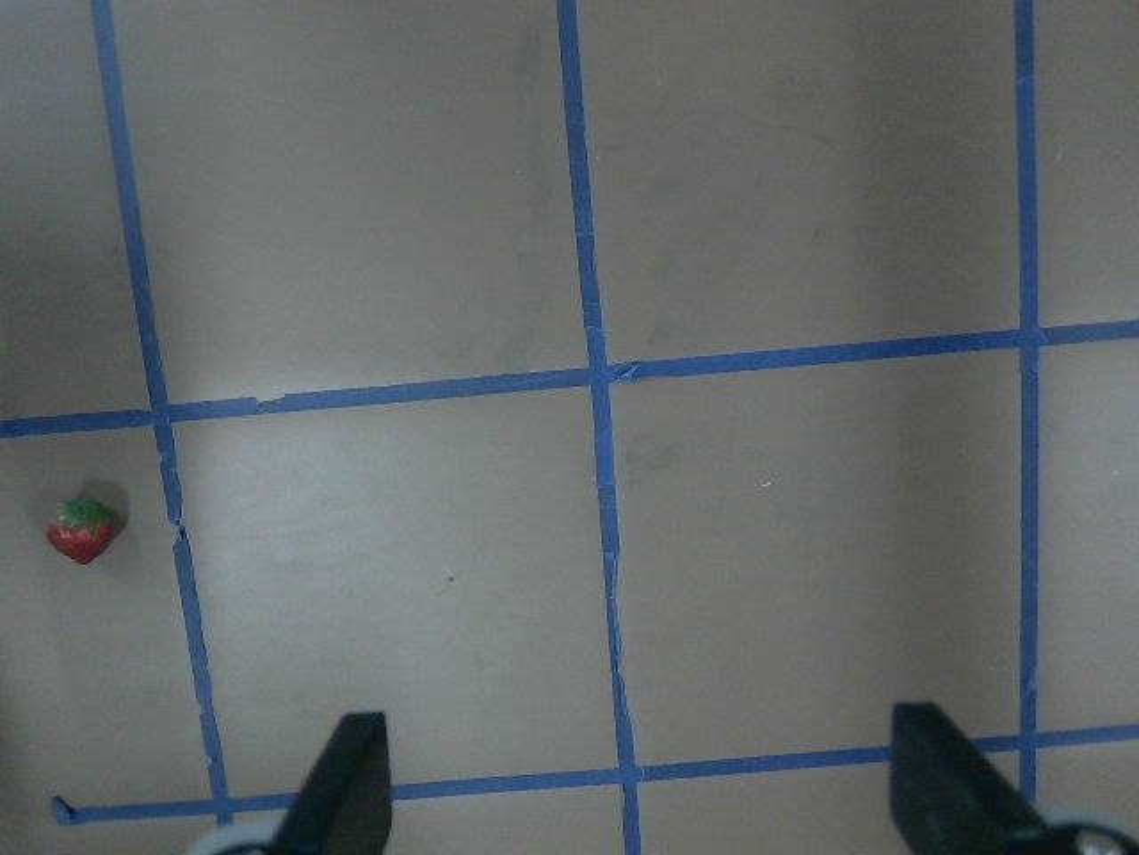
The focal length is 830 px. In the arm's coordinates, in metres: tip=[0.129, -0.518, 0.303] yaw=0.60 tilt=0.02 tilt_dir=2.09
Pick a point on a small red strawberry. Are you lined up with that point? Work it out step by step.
Small red strawberry: pixel (80, 533)
Where the gripper would land: (598, 487)
Error right in the picture ~ -0.277 m
Error up in the picture ~ -0.013 m
Picture right, in the arm's axes = (cos(yaw), sin(yaw)) = (cos(0.60), sin(0.60)) = (0.825, 0.565)
Picture up, in the arm's axes = (-sin(yaw), cos(yaw)) = (-0.565, 0.825)
Move = error right * picture right + error up * picture up = -0.277 * (0.825, 0.565) + (-0.013) * (-0.565, 0.825) = (-0.221, -0.167) m
Target = tip + move = (0.129, -0.518) + (-0.221, -0.167) = (-0.092, -0.685) m
Length of the move = sqrt((-0.221)**2 + (-0.167)**2) = 0.277 m
Lined up (within 0.02 m)? 0.277 >= 0.02, so no
